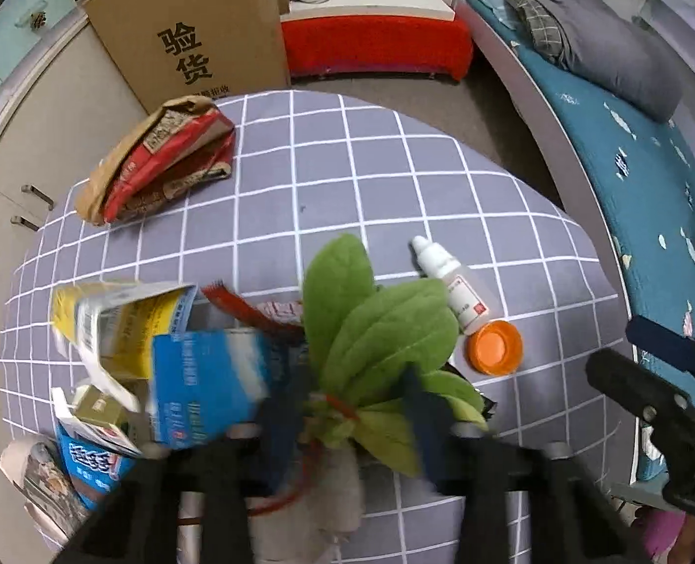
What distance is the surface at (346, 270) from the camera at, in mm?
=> 122
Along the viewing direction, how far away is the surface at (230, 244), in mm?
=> 174
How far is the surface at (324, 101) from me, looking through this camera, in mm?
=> 206
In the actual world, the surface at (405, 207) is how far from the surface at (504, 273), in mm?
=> 73
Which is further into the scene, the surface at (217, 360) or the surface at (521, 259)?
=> surface at (521, 259)
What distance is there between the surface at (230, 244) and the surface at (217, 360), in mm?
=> 86
